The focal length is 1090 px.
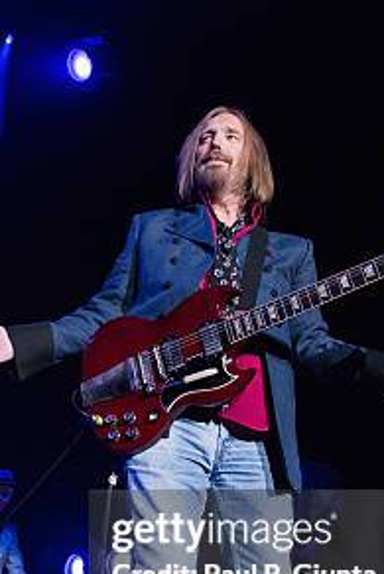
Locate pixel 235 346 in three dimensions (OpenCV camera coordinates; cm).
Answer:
(11, 16, 283)

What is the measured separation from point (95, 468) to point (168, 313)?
8.49m

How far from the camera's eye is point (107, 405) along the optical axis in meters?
2.80

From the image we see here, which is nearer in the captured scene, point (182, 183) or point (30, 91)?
point (182, 183)

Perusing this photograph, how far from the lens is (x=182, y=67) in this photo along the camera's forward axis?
8.62 metres

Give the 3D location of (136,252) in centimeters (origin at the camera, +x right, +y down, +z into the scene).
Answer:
(-16, -10, 316)

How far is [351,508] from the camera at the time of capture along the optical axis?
831 cm

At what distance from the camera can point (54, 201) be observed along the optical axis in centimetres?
1015

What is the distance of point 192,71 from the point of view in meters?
8.58

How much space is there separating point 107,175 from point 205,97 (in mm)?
1484

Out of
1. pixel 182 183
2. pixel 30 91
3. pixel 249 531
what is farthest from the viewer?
pixel 30 91

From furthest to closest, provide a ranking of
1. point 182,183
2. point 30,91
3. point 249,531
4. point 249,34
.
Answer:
point 30,91 > point 249,34 > point 182,183 > point 249,531

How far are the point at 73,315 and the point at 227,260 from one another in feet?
1.52

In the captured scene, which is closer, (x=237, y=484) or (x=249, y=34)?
(x=237, y=484)

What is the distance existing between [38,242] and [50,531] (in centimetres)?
305

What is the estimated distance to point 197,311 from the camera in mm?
2825

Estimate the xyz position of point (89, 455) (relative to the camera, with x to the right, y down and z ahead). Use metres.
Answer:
(-1.06, 1.75, 11.21)

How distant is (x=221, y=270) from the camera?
306 cm

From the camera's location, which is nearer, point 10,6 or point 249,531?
point 249,531

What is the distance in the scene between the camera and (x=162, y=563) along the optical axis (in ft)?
8.72

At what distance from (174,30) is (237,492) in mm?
6147

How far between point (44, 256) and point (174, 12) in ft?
10.6

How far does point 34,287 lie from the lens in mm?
10767
